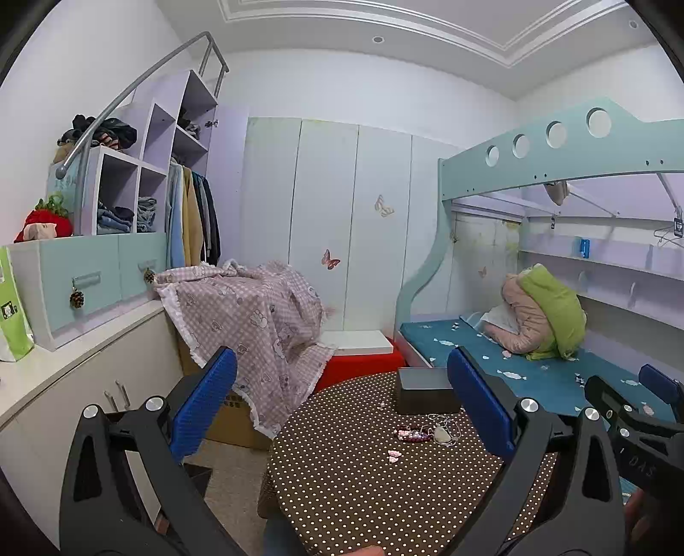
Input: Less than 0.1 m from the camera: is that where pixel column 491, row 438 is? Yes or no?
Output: Yes
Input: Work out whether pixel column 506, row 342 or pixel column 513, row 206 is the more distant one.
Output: Pixel column 513, row 206
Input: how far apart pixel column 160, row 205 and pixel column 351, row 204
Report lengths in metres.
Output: 1.18 m
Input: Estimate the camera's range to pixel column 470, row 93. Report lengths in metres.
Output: 1.71 m
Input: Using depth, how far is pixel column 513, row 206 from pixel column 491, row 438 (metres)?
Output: 2.34 m
